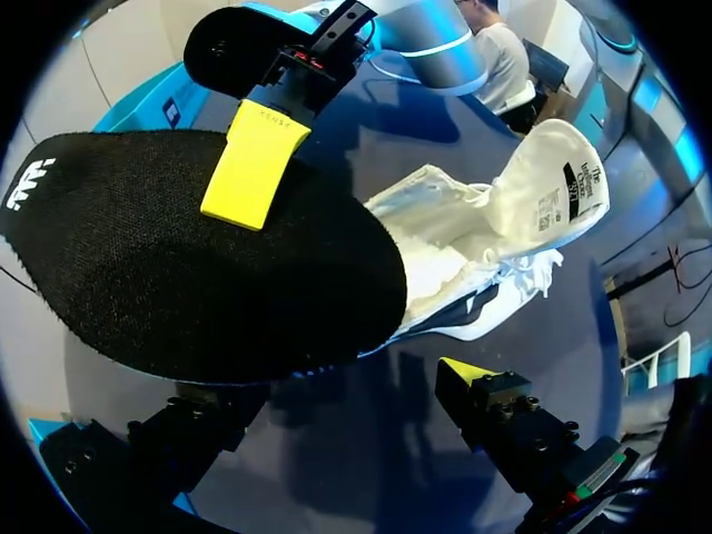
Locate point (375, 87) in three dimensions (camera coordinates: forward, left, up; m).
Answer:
(0.369, -0.044, 0.377)

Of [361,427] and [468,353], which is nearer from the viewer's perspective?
[361,427]

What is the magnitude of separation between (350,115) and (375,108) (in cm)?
5.0

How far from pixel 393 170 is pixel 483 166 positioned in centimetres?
14.7

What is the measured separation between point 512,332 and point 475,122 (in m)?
0.378

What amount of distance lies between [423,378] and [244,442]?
0.565 ft

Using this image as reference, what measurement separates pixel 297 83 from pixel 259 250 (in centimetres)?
7.3

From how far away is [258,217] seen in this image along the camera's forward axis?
0.065 metres

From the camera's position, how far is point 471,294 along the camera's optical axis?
0.439 ft

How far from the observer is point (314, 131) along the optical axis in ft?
0.980

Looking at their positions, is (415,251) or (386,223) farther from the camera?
(415,251)

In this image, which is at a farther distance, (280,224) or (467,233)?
(467,233)

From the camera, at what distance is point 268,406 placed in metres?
0.169

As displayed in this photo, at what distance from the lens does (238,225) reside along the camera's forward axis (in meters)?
0.063

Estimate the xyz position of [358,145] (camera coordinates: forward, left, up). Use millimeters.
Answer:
(287, -7, 173)

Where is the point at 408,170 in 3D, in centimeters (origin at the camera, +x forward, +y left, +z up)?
(27.0, -6.9, 12.7)

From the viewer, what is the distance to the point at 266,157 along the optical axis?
6.2cm

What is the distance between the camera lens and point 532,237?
0.349ft

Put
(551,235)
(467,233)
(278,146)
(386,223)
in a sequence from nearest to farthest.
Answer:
(278,146)
(551,235)
(386,223)
(467,233)

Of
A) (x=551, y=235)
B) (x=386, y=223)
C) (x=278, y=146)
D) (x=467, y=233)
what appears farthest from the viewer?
(x=467, y=233)

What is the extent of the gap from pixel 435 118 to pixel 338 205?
36.8cm

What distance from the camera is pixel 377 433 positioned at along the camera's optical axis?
0.537ft

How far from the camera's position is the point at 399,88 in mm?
373
